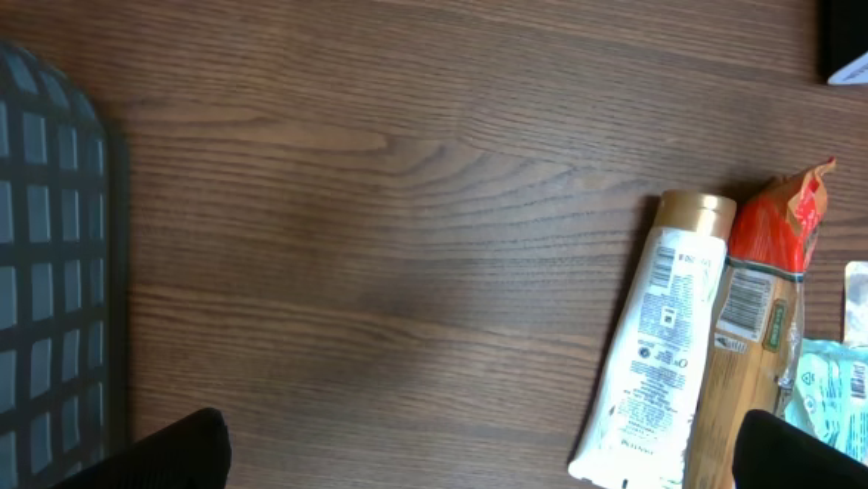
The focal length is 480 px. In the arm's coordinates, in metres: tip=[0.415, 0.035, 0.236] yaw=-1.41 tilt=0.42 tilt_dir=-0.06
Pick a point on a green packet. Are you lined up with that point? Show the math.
Green packet: at (831, 408)
Spot straight below the gripper: (439, 300)
Gap right in the image ≈ 0.275 m
Gap up in the image ≈ -0.073 m
Image right, in the arm's axes = (cos(yaw), sin(yaw)) = (cos(-1.41), sin(-1.41)) = (0.160, -0.987)
Image up, in the arm's axes = (-sin(yaw), cos(yaw)) = (0.987, 0.160)
Move = gap right × image right + gap up × image up = 0.275 × (0.160, -0.987) + (-0.073) × (0.987, 0.160) = (-0.028, -0.283) m
Goal = tip + move = (0.415, 0.035) + (-0.028, -0.283) = (0.387, -0.248) m
Length of the move = √((-0.028)² + (-0.283)²) = 0.284 m
Lined up (within 0.02 m)? 0.284 ≥ 0.02, so no
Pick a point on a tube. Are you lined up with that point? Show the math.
Tube: at (635, 440)
Spot straight below the gripper: (439, 300)
Gap right in the image ≈ 0.132 m
Gap up in the image ≈ -0.092 m
Image right, in the arm's axes = (cos(yaw), sin(yaw)) = (cos(-1.41), sin(-1.41)) = (0.160, -0.987)
Image up, in the arm's axes = (-sin(yaw), cos(yaw)) = (0.987, 0.160)
Move = gap right × image right + gap up × image up = 0.132 × (0.160, -0.987) + (-0.092) × (0.987, 0.160) = (-0.070, -0.145) m
Goal = tip + move = (0.415, 0.035) + (-0.070, -0.145) = (0.345, -0.110) m
Length of the move = √((-0.070)² + (-0.145)²) = 0.161 m
Lined up (within 0.02 m)? 0.161 ≥ 0.02, so no
